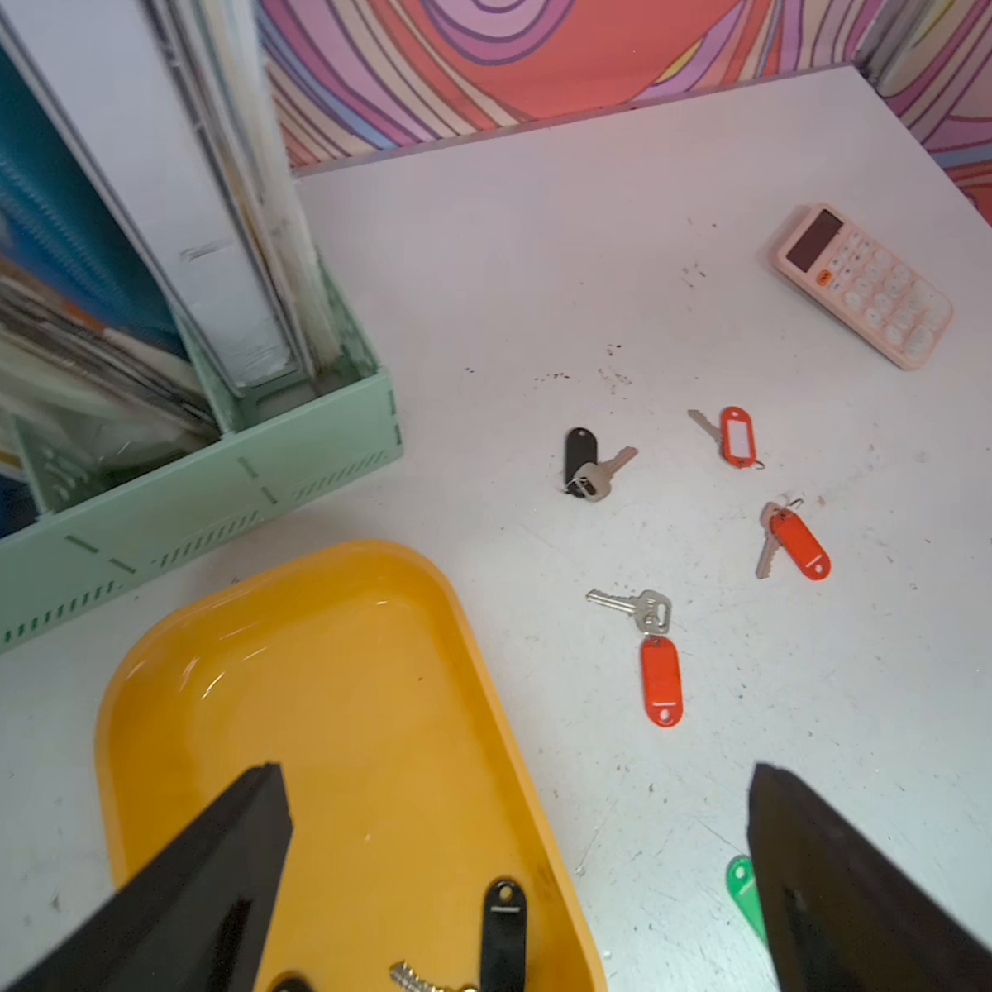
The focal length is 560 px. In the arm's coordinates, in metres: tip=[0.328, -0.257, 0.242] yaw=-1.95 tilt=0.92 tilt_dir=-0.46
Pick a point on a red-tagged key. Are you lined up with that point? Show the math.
Red-tagged key: pixel (661, 666)
Going straight down, the gripper lands at: (467, 780)
Offset right in the image ≈ 0.115 m
Offset up in the image ≈ 0.058 m
Image right, in the arm's axes = (cos(yaw), sin(yaw)) = (cos(-1.95), sin(-1.95)) = (-0.370, -0.929)
Image up, in the arm's axes = (-sin(yaw), cos(yaw)) = (0.929, -0.370)
Move = offset right × image right + offset up × image up = 0.115 × (-0.370, -0.929) + 0.058 × (0.929, -0.370) = (0.011, -0.128) m
Goal = tip + move = (0.328, -0.257) + (0.011, -0.128) = (0.339, -0.385) m
Distance to move = √(0.011² + (-0.128)²) = 0.128 m
Lined up (within 0.02 m)? 0.128 ≥ 0.02, so no
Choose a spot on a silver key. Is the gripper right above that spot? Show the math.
Silver key: pixel (595, 473)
Going straight down, the gripper lands at: (467, 780)
Offset right in the image ≈ 0.081 m
Offset up in the image ≈ 0.174 m
Image right, in the arm's axes = (cos(yaw), sin(yaw)) = (cos(-1.95), sin(-1.95)) = (-0.370, -0.929)
Image up, in the arm's axes = (-sin(yaw), cos(yaw)) = (0.929, -0.370)
Move = offset right × image right + offset up × image up = 0.081 × (-0.370, -0.929) + 0.174 × (0.929, -0.370) = (0.132, -0.140) m
Goal = tip + move = (0.328, -0.257) + (0.132, -0.140) = (0.460, -0.397) m
Distance to move = √(0.132² + (-0.140)²) = 0.192 m
Lined up (within 0.02 m)? 0.192 ≥ 0.02, so no
